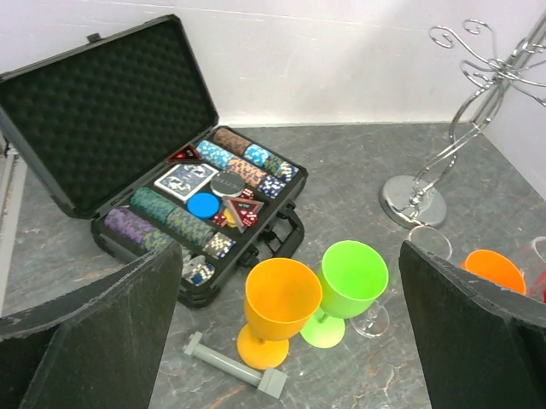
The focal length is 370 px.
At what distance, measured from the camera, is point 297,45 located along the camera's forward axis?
766mm

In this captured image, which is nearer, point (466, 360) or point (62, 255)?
point (466, 360)

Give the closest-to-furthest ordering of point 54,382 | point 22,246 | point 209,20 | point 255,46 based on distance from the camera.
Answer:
point 54,382, point 22,246, point 209,20, point 255,46

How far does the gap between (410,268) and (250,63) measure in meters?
0.722

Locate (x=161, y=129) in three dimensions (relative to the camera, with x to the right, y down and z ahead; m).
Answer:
(-0.193, -0.130, 0.657)

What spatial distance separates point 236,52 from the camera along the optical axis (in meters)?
0.745

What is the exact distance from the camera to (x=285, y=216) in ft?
2.117

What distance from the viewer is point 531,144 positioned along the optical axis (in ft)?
3.038

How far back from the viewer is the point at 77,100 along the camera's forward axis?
0.535m

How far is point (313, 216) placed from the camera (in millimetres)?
705

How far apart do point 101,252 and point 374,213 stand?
1.633 feet

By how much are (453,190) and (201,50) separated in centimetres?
62.4

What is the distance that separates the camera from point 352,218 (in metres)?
0.717

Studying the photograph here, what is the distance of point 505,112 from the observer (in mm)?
991

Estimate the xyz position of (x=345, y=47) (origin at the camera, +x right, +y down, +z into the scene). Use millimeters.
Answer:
(158, -344, 795)

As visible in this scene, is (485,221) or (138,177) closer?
(138,177)

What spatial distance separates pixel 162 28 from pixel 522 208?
852 millimetres
